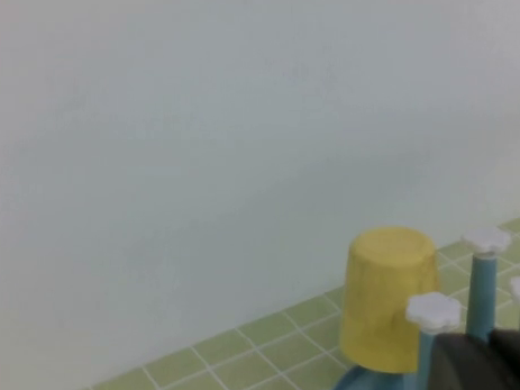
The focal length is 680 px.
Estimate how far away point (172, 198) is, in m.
0.55
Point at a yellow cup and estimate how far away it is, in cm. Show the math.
Location: (392, 259)
Endpoints: (383, 371), (398, 228)
Size in pixels = √((398 − 383)² + (371 − 228)²) = 144 px
Real size ≈ 9.9 cm
Depth = focal length × real size / size in pixels = 680 × 9.9 / 144 = 46.8 cm
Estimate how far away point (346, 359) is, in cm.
59.2
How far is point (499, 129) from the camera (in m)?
0.71
